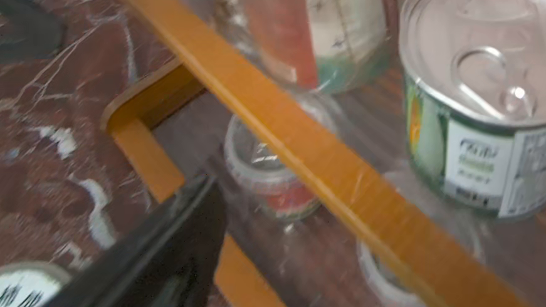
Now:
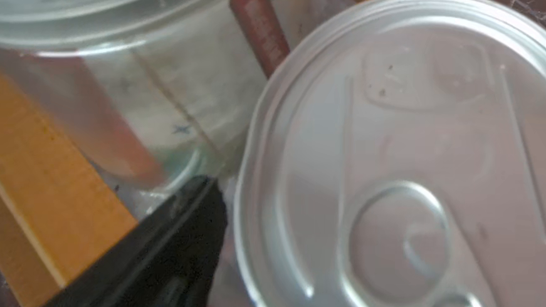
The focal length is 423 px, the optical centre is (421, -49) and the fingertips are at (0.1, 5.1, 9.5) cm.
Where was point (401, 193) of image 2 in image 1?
[481, 53]
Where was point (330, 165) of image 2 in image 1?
[442, 39]
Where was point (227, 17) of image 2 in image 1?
out of view
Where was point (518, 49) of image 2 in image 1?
out of view
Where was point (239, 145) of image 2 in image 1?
[364, 63]
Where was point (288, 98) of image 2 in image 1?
[416, 8]
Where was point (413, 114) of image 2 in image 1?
[484, 22]
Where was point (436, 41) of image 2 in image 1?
out of view
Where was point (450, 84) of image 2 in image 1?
[504, 9]
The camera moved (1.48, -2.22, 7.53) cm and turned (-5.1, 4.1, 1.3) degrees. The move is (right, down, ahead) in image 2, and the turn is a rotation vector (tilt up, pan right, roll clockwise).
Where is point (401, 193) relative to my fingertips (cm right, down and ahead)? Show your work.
Match in image 1: (481, 53)
Lens distortion: small
Without the rotation = (481, 53) rotated by (5.1, -4.1, -1.3) degrees = (451, 12)
Disparity in y = 12 - 193 = -181 px
Pixels from centre = 12 - (-49) = 61 px
Depth = (focal length * move down - pixels from centre * move ahead) / disparity = (423 * (-2.22) - 61 * 7.53) / (-181) = (-939.06 - 459.33) / (-181) = -1398.39 / (-181) = 7.7 cm
Right of the camera: about -0.4 cm
Down from the camera: about 4.1 cm
From the fingertips = (right, down, depth) - fingertips = (-0.4, 4.1, 7.7) - (0.1, 5.1, 9.5) = (-0.5, -1.0, -1.8) cm
Is that point where the fingertips would close? maybe
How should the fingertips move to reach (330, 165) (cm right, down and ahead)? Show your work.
Match in image 1: (442, 39)
Lens distortion: small
Without the rotation = (442, 39) rotated by (5.1, -4.1, -1.3) degrees = (413, 0)
Disparity in y = 0 - 165 = -165 px
Pixels from centre = 0 - (-49) = 49 px
Depth = (focal length * move down - pixels from centre * move ahead) / disparity = (423 * (-2.22) - 49 * 7.53) / (-165) = (-939.06 - 368.97) / (-165) = -1308.03 / (-165) = 7.9 cm
Right of the camera: about -1.7 cm
Down from the camera: about 3.7 cm
From the fingertips = (right, down, depth) - fingertips = (-1.7, 3.7, 7.9) - (0.1, 5.1, 9.5) = (-1.8, -1.4, -1.6) cm
Is that point where the fingertips would close? no
